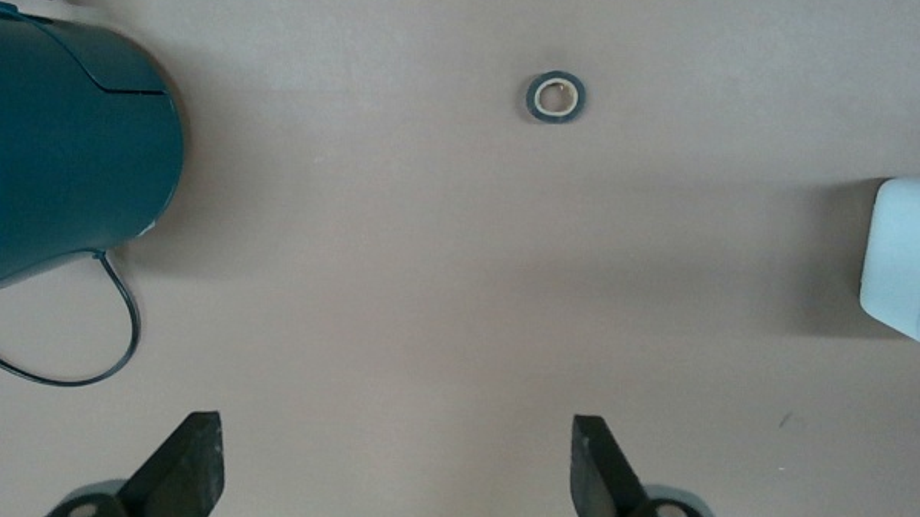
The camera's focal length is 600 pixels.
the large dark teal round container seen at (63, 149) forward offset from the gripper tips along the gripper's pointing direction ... 26.2 cm
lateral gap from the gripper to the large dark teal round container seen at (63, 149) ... left: 25.2 cm
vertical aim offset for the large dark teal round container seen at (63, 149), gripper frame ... up: 9.6 cm
